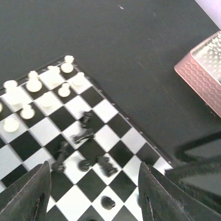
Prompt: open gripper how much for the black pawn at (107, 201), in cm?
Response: 1.8 centimeters

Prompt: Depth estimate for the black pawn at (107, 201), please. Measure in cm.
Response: 22.5 centimeters

